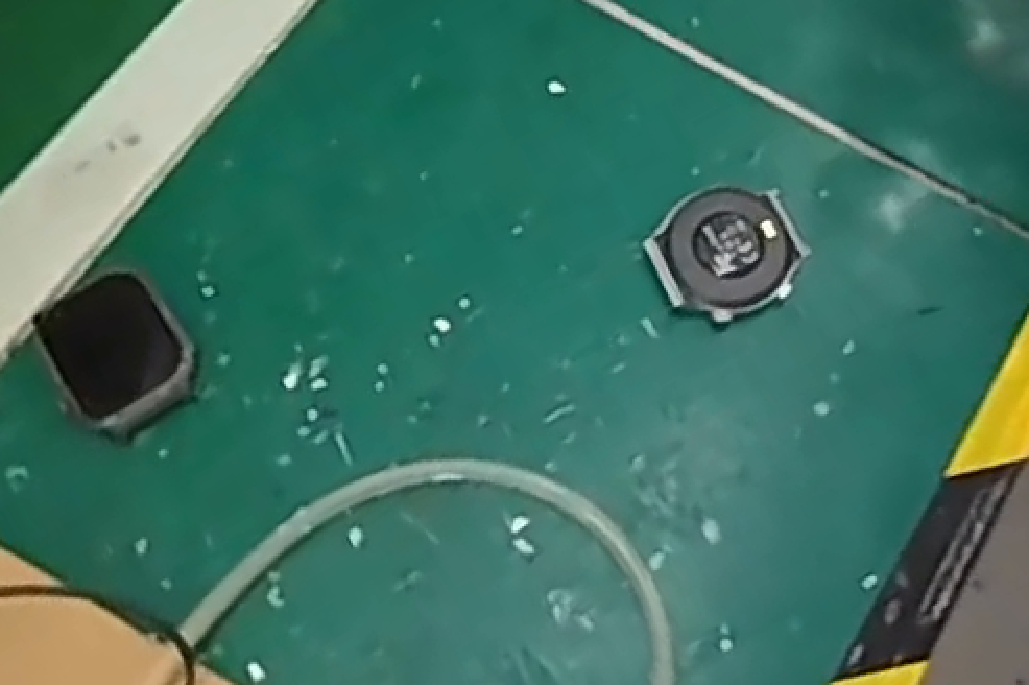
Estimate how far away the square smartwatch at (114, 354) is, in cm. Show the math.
Opposite edges: (76, 287), (157, 418)
Physical span ≈ 5.1 cm
Apparent span = √((157 − 76)² + (418 − 287)²) = 154 px
Focal length ≈ 1270 px
Depth = focal length × physical span / apparent span = 1270 × 5.1 / 154 = 42.1 cm
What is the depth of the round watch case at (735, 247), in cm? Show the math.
Opposite edges: (659, 285), (790, 219)
Physical span ≈ 5.1 cm
Apparent span = √((790 − 659)² + (285 − 219)²) = 147 px
Depth = focal length × physical span / apparent span = 1270 × 5.1 / 147 = 44.1 cm
